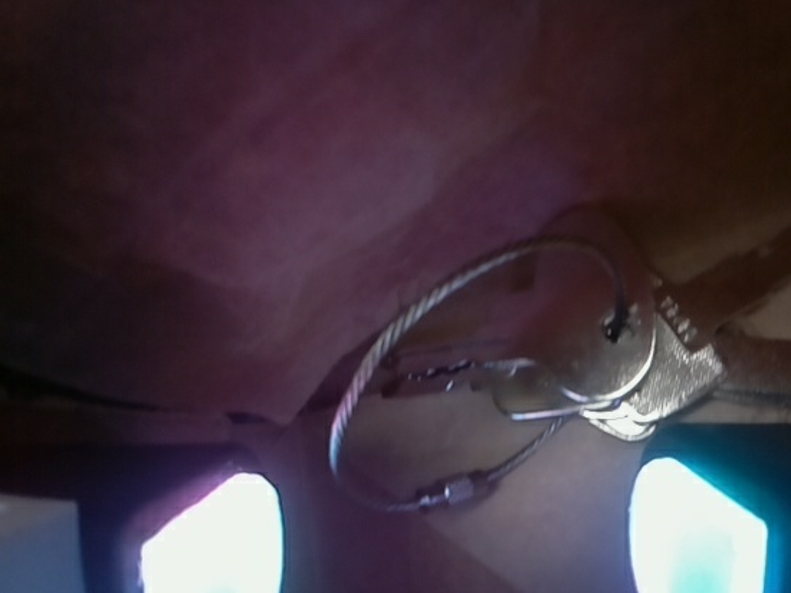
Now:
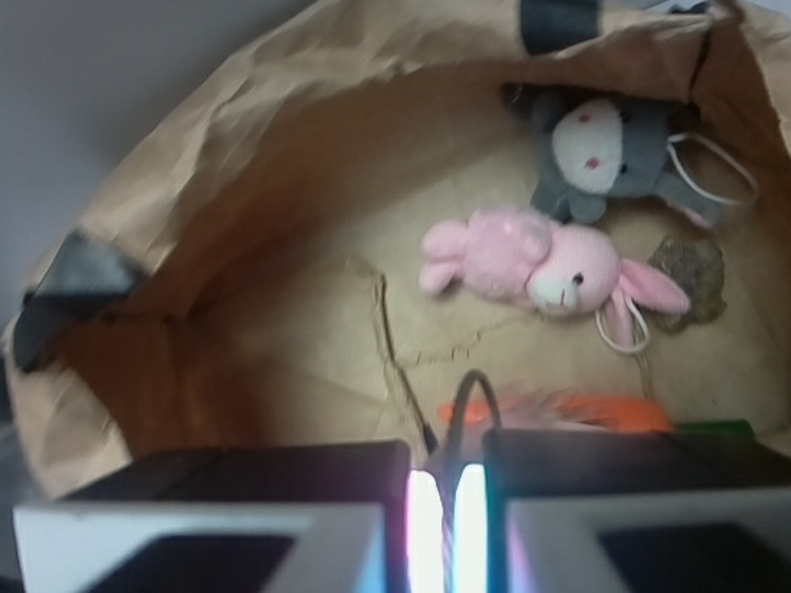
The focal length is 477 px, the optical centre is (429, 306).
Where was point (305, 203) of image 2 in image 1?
[616, 167]
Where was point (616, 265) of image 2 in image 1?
out of view
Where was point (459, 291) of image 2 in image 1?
out of view
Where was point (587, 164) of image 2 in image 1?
out of view
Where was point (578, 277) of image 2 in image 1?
out of view
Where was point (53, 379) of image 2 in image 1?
moved
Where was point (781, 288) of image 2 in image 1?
out of view
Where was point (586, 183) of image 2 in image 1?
out of view
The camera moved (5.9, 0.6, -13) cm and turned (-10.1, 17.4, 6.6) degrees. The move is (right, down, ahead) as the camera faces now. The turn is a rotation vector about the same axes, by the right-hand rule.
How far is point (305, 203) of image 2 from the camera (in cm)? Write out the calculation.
In image 1: (616, 167)
Lens distortion: small
With the camera's turn undone = (616, 167) rotated by (10.1, -17.4, -6.6) degrees = (448, 69)
Disparity in x = 448 - 305 = 143 px
Pixels from centre = 448 - 429 = 19 px
Depth = (focal length * move right - pixels from centre * move ahead) / disparity = (477 * 5.9 - 19 * (-13)) / 143 = (2814.3 - (-247)) / 143 = 3061.3 / 143 = 21.4 cm
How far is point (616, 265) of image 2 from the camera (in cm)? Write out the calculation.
In image 1: out of view, so can't triangulate
Depth by eye ≈ 18.2 cm
